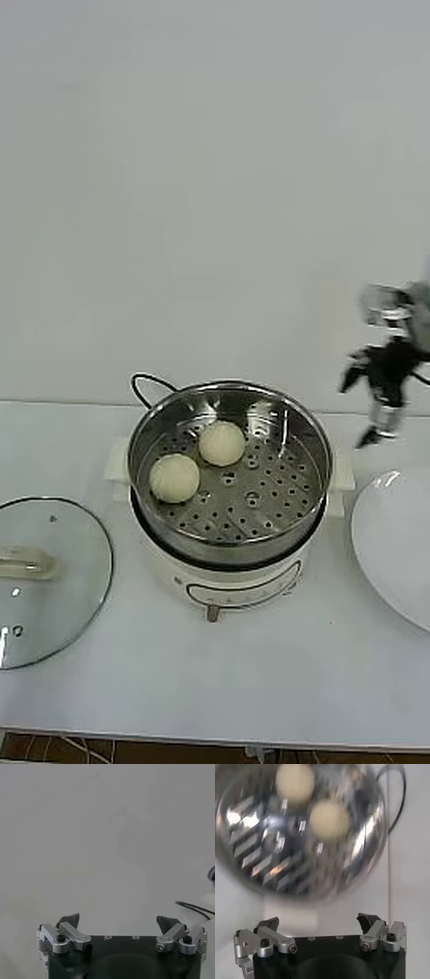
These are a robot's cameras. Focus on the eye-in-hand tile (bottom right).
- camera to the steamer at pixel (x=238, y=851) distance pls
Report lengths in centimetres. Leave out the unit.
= 33.1
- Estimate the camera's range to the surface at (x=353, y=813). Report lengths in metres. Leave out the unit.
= 0.378
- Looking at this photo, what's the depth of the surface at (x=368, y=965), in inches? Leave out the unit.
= 5.3
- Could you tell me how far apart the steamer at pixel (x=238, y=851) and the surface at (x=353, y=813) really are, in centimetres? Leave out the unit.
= 22.8
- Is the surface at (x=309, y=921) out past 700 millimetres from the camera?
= no
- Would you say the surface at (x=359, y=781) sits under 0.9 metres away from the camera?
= yes
